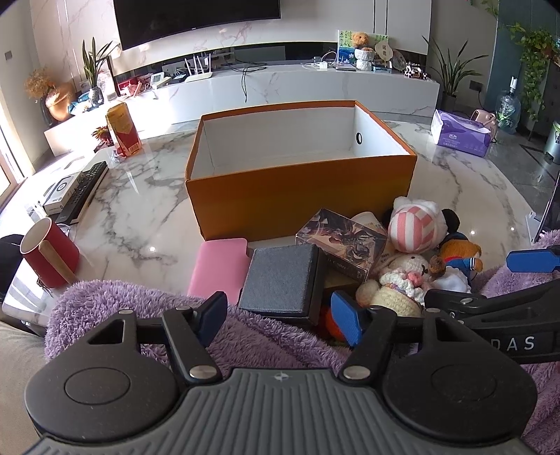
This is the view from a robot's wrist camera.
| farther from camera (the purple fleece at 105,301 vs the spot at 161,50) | the spot at 161,50 |
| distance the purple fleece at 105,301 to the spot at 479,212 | 56.6 centimetres |
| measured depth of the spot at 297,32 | 147.8 centimetres |
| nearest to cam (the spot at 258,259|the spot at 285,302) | the spot at 285,302 |
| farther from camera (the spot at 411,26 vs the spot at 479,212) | the spot at 411,26 |
